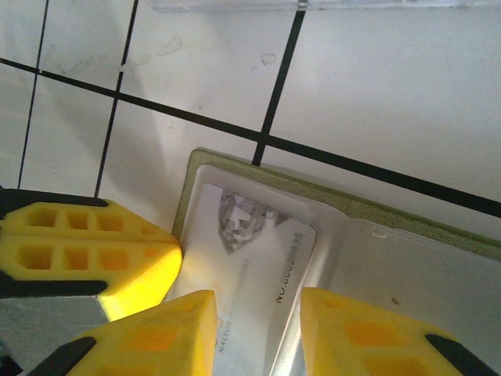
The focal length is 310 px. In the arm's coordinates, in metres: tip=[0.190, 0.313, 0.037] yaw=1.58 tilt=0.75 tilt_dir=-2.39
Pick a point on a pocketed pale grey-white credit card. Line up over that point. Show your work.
Pocketed pale grey-white credit card: at (250, 251)
Spot straight below the gripper: (281, 293)
Error right in the image ≈ -0.012 m
Error up in the image ≈ 0.014 m
Image right, in the arm's axes = (cos(yaw), sin(yaw)) = (cos(1.58), sin(1.58)) = (-0.009, 1.000)
Image up, in the arm's axes = (-sin(yaw), cos(yaw)) = (-1.000, -0.009)
Move = error right * image right + error up * image up = -0.012 * (-0.009, 1.000) + 0.014 * (-1.000, -0.009) = (-0.014, -0.012) m
Goal = tip + move = (0.190, 0.313) + (-0.014, -0.012) = (0.176, 0.301) m
Length of the move = sqrt((-0.014)^2 + (-0.012)^2) = 0.018 m
Lined up to begin with (within 0.02 m)? 0.018 < 0.02, so yes
